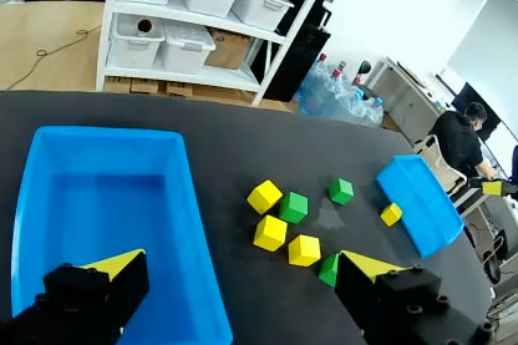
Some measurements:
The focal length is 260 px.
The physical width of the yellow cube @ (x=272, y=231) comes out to 0.04 m.
